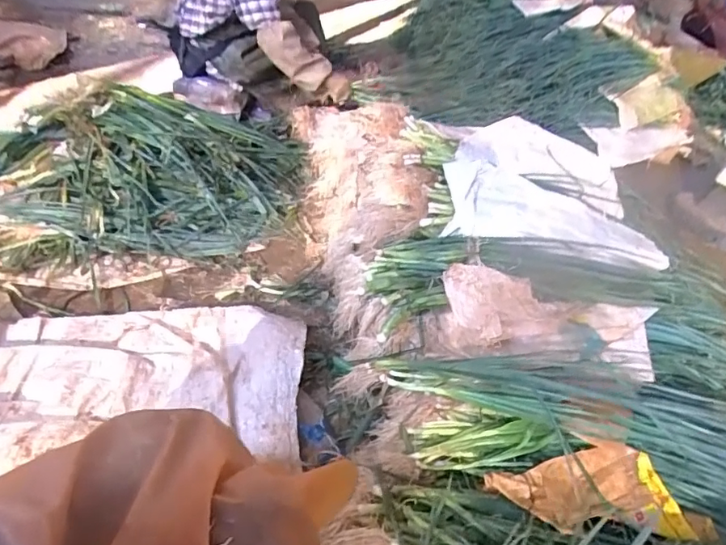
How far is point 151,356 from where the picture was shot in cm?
105.9

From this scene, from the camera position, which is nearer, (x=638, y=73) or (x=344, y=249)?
(x=344, y=249)

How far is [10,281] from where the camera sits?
116.5 cm

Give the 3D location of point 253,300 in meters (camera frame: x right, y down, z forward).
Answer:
(-0.268, 0.068, 1.245)

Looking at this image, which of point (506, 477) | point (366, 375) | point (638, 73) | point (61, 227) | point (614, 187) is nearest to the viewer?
point (506, 477)

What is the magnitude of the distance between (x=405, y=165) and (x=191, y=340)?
2.123ft

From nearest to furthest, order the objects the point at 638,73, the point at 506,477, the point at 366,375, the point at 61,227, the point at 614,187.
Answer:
the point at 506,477, the point at 366,375, the point at 61,227, the point at 614,187, the point at 638,73

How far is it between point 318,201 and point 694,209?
1.364m

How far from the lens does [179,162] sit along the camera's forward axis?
1417mm

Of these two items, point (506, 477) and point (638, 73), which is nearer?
point (506, 477)

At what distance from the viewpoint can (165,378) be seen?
101.2 centimetres

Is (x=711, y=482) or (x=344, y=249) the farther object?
(x=344, y=249)

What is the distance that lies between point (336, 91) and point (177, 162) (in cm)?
75.9

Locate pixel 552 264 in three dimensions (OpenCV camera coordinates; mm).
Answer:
(412, -18, 1105)

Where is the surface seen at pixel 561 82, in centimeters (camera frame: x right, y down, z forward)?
(94.4, -90.2, 242.1)

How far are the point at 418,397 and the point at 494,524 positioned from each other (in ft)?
0.787

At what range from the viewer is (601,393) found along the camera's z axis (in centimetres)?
89.3

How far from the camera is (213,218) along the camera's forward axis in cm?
140.6

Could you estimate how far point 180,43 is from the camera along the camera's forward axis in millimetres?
1795

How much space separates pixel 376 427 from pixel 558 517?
1.100 ft

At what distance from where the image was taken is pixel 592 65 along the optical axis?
94.50 inches

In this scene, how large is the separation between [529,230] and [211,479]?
3.059 feet

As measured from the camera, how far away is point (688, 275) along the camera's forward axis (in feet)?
3.855
